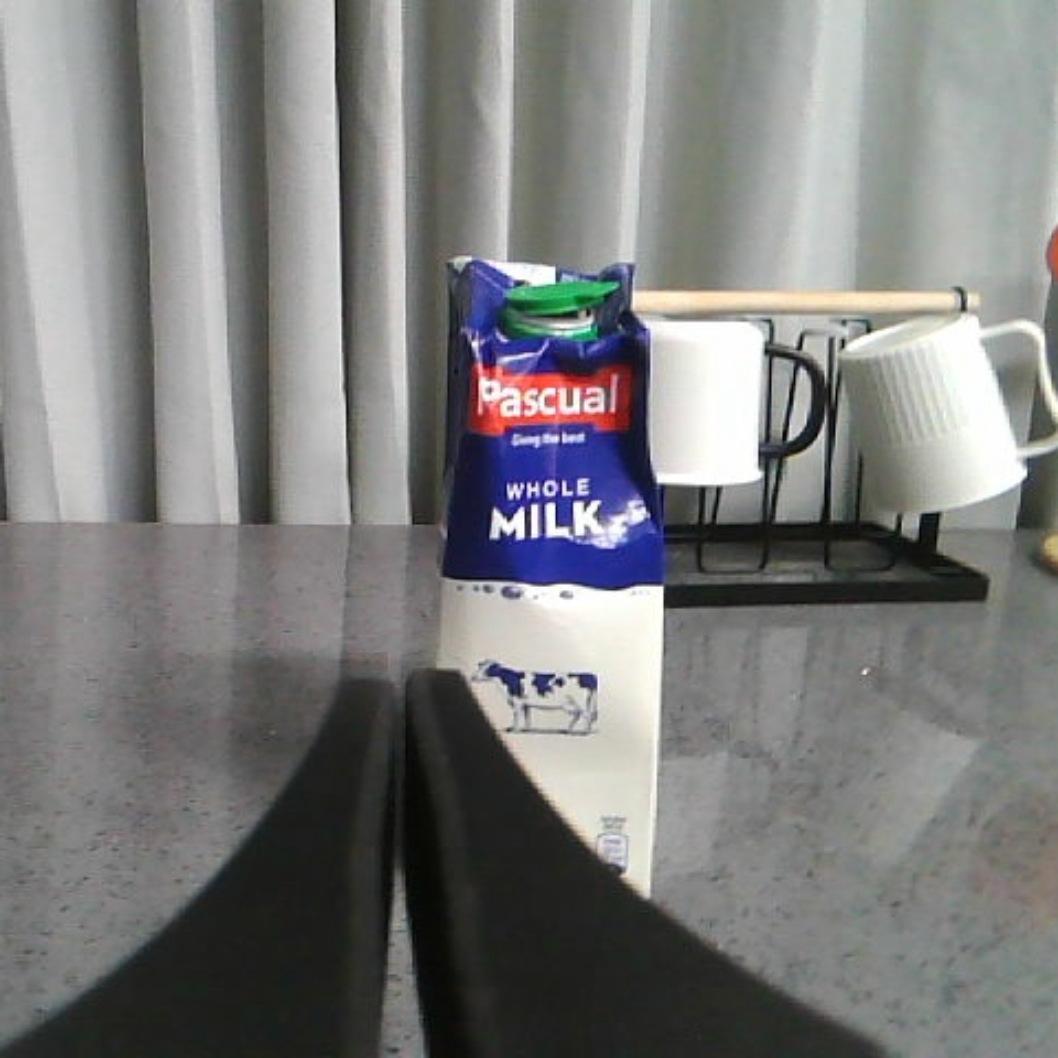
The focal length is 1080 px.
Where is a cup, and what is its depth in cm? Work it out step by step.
Pixel: (931, 424)
Endpoints: (935, 318), (977, 501)
Size in pixels = sqrt((977 - 935)**2 + (501 - 318)**2) = 188 px
Actual size ~ 10.7 cm
Distance = focal length * actual size / size in pixels = 1080 * 10.7 / 188 = 61.5 cm
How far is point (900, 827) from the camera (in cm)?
40.1
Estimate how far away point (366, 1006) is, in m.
0.067
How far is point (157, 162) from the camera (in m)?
0.733
